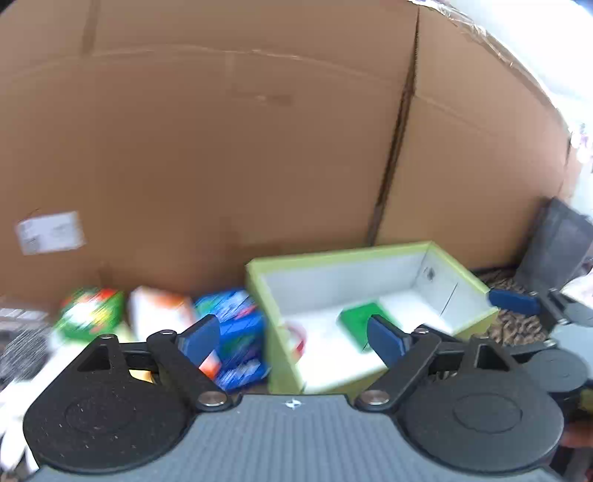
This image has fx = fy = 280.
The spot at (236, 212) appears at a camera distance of 257 mm.
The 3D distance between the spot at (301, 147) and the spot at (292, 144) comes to 10 mm.
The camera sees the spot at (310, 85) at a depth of 212 mm.
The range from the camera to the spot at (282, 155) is 242 mm.
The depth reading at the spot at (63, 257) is 211 mm.
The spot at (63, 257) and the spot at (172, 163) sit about 157 mm from each other.
